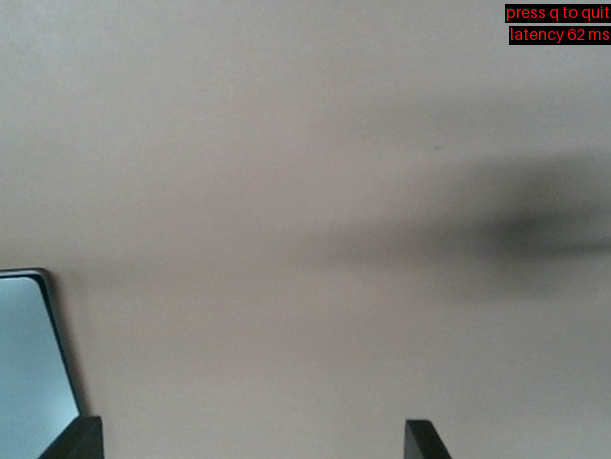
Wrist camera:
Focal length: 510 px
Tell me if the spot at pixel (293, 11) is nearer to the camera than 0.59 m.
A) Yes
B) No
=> A
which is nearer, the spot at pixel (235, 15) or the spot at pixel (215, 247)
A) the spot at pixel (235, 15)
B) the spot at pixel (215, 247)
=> A
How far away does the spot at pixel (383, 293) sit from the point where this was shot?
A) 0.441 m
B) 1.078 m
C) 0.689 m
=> A
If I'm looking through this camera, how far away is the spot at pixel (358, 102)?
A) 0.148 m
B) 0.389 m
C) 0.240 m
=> B
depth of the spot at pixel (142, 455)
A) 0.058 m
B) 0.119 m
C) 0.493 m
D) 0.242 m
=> C
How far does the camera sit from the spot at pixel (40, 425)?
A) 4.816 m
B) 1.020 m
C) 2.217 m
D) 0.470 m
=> D
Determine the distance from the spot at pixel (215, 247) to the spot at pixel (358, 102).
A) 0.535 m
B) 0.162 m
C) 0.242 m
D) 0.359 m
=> B
